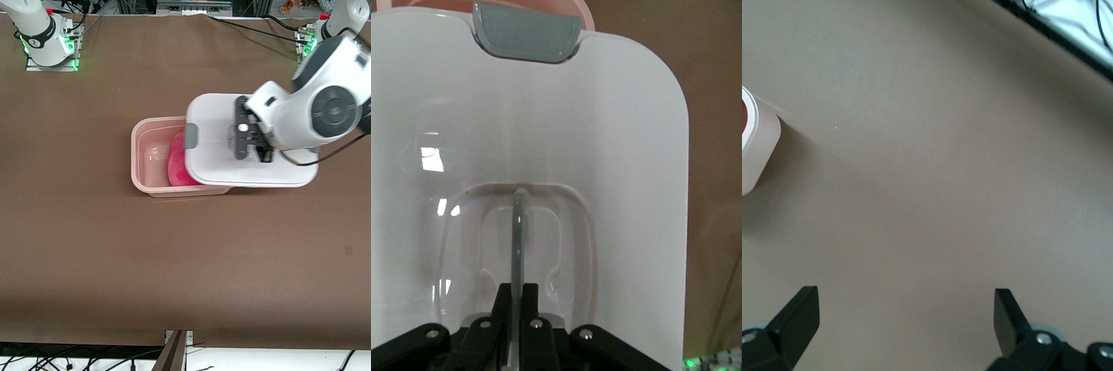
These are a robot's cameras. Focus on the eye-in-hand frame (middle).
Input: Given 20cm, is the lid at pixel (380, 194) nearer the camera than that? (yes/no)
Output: yes
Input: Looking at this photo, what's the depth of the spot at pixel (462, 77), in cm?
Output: approximately 17.6cm
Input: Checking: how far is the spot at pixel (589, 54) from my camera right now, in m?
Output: approximately 0.190m
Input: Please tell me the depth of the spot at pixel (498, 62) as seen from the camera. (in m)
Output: approximately 0.179m
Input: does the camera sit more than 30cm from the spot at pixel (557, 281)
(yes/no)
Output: no
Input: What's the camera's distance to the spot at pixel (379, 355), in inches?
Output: approximately 3.6in
